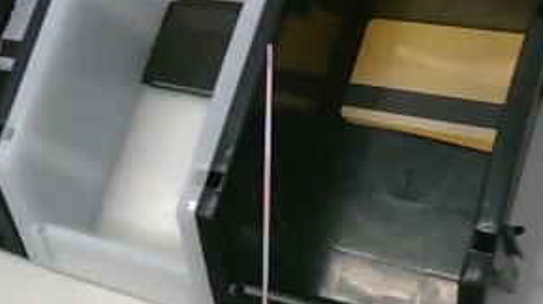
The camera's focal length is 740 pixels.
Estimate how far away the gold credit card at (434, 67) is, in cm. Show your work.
Real size ≈ 5.5 cm
Opposite edges: (420, 133), (443, 27)
Apparent size = √((443 - 420)² + (133 - 27)²) = 108 px
Distance = focal length · real size / apparent size = 740 · 5.5 / 108 = 37.7 cm
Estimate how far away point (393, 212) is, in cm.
35.0
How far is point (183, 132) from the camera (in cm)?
40.8
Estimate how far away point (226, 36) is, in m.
0.399
